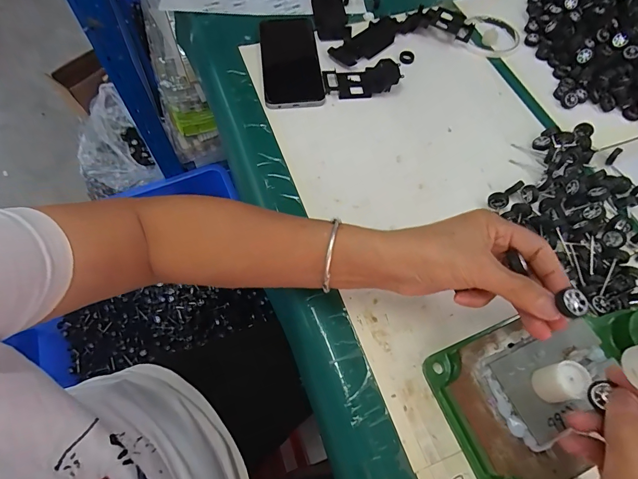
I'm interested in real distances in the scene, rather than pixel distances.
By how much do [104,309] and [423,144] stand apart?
99.1 centimetres

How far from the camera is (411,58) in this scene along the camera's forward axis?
1.651 feet

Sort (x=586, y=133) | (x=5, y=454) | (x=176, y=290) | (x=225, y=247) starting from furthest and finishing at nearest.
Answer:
1. (x=176, y=290)
2. (x=586, y=133)
3. (x=225, y=247)
4. (x=5, y=454)

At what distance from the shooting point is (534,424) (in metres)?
0.272

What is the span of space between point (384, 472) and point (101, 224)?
0.289m

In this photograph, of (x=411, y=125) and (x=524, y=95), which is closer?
(x=411, y=125)

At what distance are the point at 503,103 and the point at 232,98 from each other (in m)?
0.344

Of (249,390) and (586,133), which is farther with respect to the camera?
(249,390)

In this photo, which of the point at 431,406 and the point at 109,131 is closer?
the point at 431,406

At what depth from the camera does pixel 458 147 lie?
440 mm

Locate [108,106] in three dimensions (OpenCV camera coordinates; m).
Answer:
(-0.642, -0.405, 1.141)

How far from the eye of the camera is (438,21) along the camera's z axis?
1.691 feet

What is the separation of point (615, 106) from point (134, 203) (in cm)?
56.9

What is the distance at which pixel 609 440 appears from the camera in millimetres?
220

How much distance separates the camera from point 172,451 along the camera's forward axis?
358mm

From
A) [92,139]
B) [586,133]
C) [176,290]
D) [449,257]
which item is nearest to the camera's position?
[449,257]

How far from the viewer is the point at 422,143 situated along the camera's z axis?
44.0 cm

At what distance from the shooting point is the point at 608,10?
1.597 feet

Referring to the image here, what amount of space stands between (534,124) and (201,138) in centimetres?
72.5

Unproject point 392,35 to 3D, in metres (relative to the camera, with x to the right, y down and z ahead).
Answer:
(0.104, -0.285, 0.522)

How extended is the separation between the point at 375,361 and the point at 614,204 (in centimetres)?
31.6

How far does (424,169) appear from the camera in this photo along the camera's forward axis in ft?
1.396

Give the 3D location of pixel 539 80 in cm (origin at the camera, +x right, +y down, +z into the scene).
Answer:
(29.6, -21.3, 49.9)
